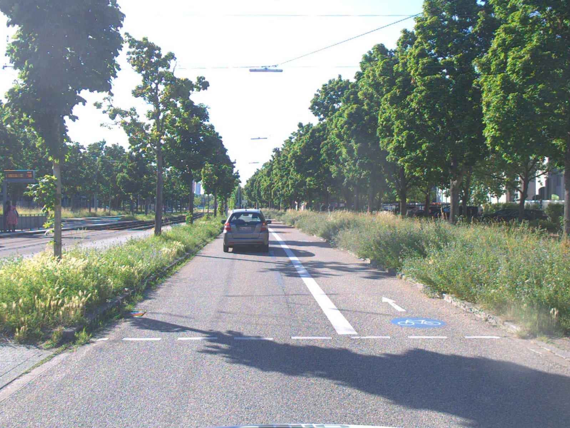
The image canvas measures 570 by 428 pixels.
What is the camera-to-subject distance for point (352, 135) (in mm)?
43710

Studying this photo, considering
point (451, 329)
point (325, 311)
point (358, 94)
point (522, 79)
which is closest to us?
point (451, 329)

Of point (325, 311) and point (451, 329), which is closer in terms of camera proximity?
point (451, 329)

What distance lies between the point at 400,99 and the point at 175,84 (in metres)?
14.2

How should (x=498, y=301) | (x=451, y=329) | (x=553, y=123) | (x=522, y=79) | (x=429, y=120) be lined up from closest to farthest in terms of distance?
(x=451, y=329), (x=498, y=301), (x=553, y=123), (x=522, y=79), (x=429, y=120)

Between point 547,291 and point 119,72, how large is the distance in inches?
332

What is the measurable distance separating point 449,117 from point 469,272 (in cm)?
2329

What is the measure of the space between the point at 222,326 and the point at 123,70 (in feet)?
19.0

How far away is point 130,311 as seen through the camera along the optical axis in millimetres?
8915

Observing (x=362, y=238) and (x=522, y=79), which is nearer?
(x=362, y=238)

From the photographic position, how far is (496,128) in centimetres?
2001

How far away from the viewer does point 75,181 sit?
79.3 metres

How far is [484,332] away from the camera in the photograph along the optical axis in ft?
24.0

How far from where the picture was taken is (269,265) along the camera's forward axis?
15833mm

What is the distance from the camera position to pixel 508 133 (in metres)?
19.8

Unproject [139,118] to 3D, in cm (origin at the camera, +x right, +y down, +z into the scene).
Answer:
(-519, -322, 2038)

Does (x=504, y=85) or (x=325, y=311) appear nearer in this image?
(x=325, y=311)

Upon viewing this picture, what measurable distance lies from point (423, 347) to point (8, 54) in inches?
353

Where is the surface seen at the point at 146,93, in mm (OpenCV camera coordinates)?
(-4877, -4036, 20207)

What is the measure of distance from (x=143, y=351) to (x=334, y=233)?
55.7 feet

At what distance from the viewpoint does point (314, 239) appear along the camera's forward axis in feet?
93.1

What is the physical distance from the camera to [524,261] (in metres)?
8.27

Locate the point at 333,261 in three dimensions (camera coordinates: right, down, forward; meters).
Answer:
(1.41, 1.34, 16.83)
